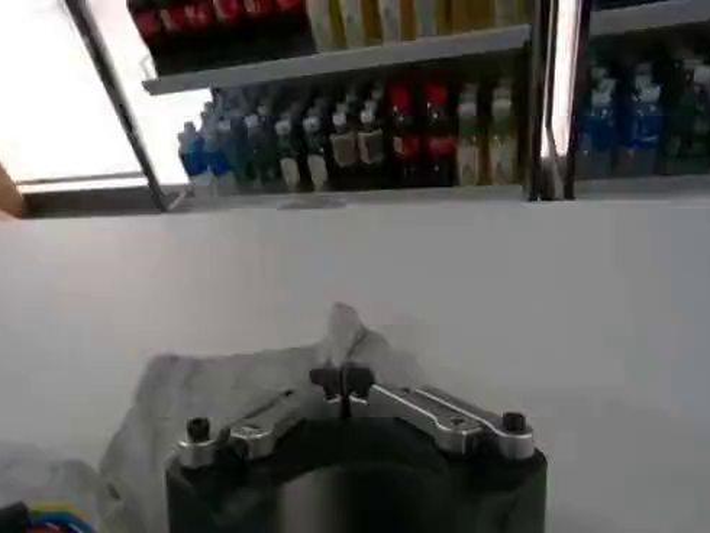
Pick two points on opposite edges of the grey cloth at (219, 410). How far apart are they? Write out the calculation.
Actual span ~ 14.2 cm
Opposite edges: (104, 477), (364, 326)
Span in the image = sqrt((364 - 104)**2 + (477 - 326)**2) = 301 px
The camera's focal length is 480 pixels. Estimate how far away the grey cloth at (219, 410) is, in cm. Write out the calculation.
Distance from the camera = focal length * actual span / span in the image = 480 * 14.2 / 301 = 22.6 cm
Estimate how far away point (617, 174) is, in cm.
98.6
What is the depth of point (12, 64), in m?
2.091
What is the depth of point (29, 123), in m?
2.275
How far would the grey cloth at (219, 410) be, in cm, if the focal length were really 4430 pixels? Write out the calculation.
Distance from the camera = focal length * actual span / span in the image = 4430 * 14.2 / 301 = 209.0 cm
